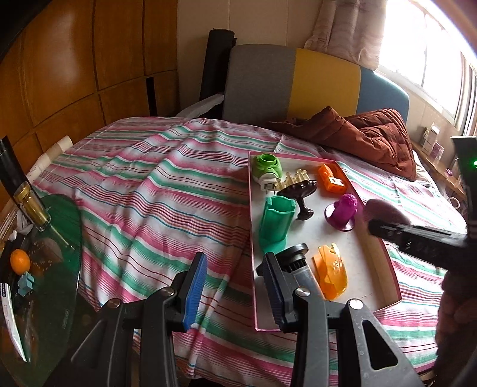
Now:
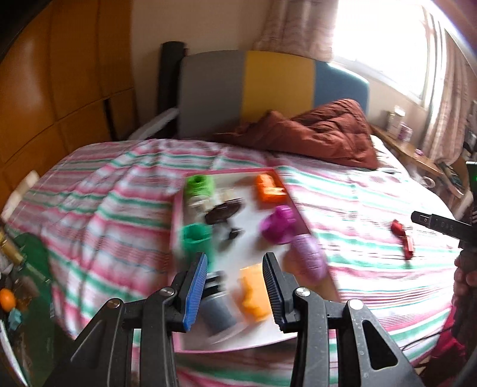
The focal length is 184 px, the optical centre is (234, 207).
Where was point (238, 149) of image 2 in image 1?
[294, 139]
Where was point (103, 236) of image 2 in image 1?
[153, 203]
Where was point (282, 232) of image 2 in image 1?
[347, 220]
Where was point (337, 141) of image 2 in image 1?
[385, 147]
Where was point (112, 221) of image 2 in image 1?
[166, 189]
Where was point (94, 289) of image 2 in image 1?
[140, 258]
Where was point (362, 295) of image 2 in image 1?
[406, 288]
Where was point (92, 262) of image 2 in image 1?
[141, 229]
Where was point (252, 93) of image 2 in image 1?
[300, 90]
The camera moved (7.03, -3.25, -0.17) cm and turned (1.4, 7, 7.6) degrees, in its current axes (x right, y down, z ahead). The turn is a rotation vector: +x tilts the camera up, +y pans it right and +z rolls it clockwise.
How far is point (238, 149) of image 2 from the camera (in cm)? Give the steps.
Same point in image 1: (294, 139)
Lens distortion: too large to triangulate
Depth by eye ~ 47.3 cm
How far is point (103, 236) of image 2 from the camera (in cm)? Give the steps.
Same point in image 1: (153, 203)
Lens distortion: too large to triangulate
Depth by eye ~ 25.8 cm
